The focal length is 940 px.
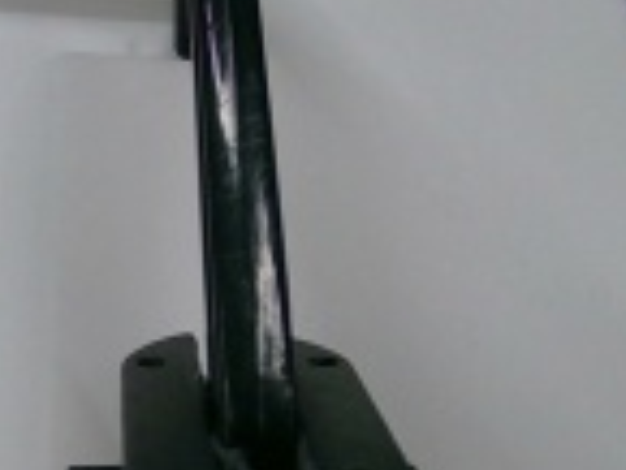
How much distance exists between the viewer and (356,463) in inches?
3.11

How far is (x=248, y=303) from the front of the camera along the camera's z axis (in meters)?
0.092

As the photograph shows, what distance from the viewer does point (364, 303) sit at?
0.600 ft

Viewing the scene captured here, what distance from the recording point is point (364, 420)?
88 mm

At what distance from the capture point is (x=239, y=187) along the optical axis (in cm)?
9.6
